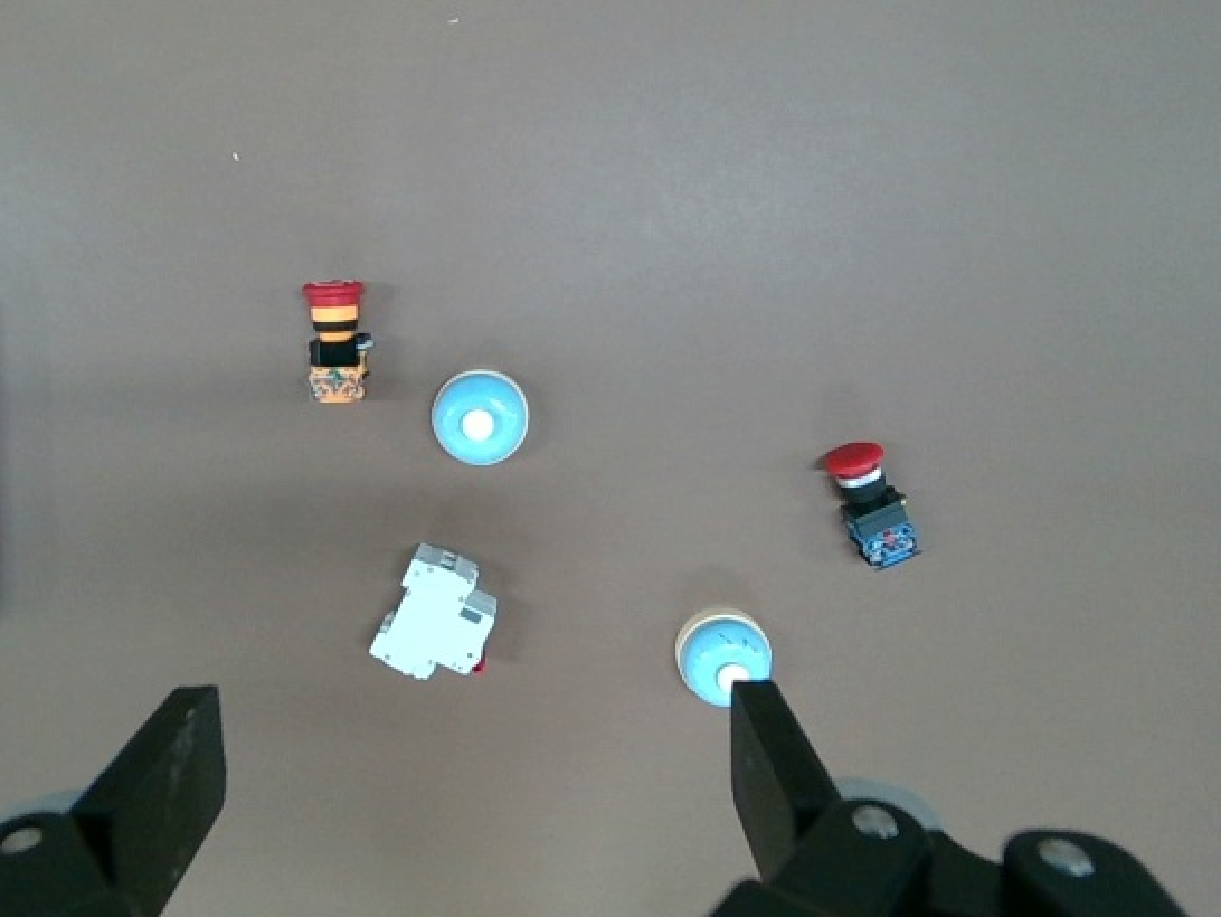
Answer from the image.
For the white circuit breaker at 441,625, the width is 5.9 centimeters.
The object referred to as the white circuit breaker at 441,625 is roughly 8.5 centimeters long.
